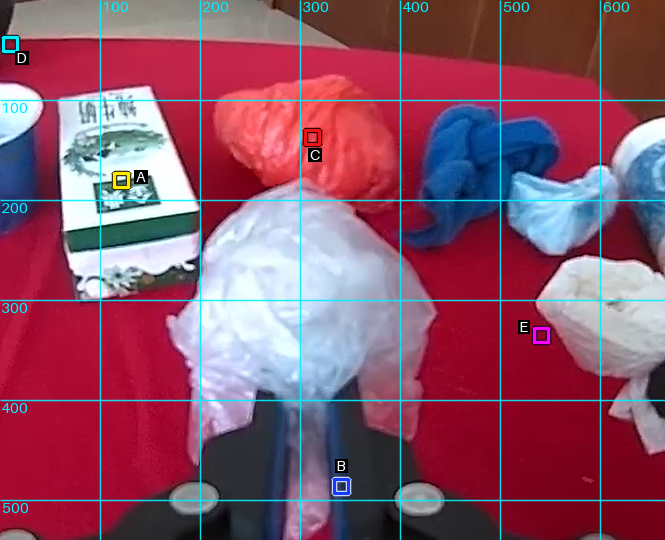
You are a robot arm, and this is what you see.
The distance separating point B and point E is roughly 17.6 cm.
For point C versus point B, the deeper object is point C.
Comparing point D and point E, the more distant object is point D.
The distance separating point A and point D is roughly 35.2 cm.
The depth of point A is 22.3 cm.
